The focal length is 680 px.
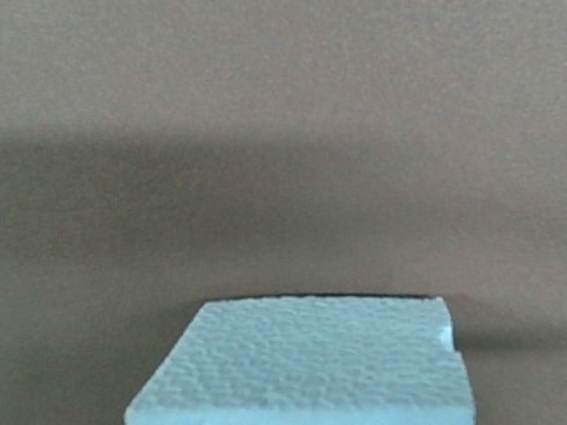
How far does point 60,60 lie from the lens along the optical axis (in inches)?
6.49

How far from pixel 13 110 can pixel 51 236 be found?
0.105ft

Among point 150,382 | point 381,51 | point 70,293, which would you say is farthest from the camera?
point 70,293

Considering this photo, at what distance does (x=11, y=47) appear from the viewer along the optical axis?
165mm

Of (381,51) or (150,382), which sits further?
(381,51)

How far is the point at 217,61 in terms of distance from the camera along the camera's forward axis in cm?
16.2

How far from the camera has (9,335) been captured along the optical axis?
18.4cm

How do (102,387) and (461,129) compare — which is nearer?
(461,129)

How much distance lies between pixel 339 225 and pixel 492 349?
53 mm

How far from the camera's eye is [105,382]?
18.6 cm

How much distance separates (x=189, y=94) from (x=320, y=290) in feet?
0.192

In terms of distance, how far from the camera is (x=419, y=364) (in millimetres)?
129

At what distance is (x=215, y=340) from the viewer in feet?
0.478

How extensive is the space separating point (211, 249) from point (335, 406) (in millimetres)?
70

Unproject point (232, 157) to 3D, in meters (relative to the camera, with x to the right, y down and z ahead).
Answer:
(-0.012, -0.013, 0.167)

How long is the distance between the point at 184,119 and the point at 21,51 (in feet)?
0.133

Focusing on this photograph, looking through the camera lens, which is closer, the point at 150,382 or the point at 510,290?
the point at 150,382

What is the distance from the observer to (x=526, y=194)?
0.164 m

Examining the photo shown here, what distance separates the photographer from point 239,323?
6.13 inches

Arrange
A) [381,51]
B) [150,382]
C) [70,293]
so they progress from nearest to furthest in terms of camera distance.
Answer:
[150,382]
[381,51]
[70,293]

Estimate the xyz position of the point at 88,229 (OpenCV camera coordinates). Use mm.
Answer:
(-49, 4, 175)

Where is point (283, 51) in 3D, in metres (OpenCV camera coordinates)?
(0.000, -0.038, 0.160)

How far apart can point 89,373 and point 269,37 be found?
10.0cm
